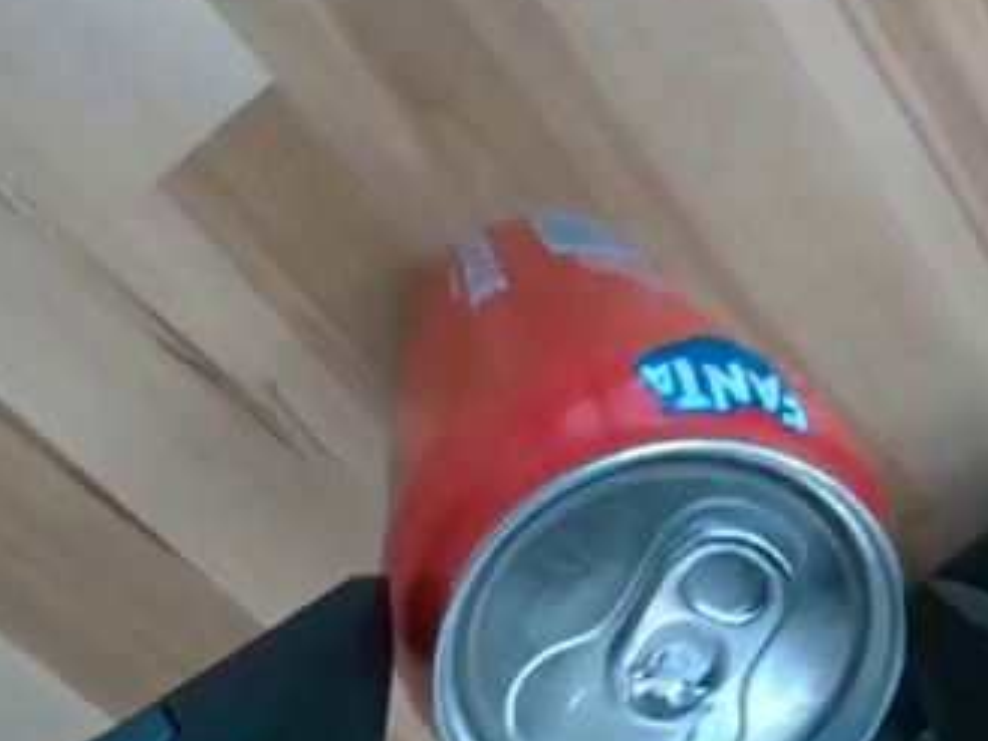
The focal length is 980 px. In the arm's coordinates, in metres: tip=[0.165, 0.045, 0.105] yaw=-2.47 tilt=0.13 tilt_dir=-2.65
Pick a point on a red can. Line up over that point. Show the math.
Red can: at (643, 567)
Where the gripper would land: (677, 616)
Gap right in the image: about -0.004 m
Gap up in the image: about 0.007 m
Image right, in the arm's axes = (cos(yaw), sin(yaw)) = (cos(-2.47), sin(-2.47)) = (-0.783, -0.622)
Image up, in the arm's axes = (-sin(yaw), cos(yaw)) = (0.622, -0.783)
Move = gap right * image right + gap up * image up = -0.004 * (-0.783, -0.622) + 0.007 * (0.622, -0.783) = (0.007, -0.003) m
Goal = tip + move = (0.165, 0.045) + (0.007, -0.003) = (0.172, 0.042) m
Distance to move = sqrt(0.007^2 + (-0.003)^2) = 0.008 m
Lined up to begin with (within 0.02 m)? 0.008 < 0.02, so yes
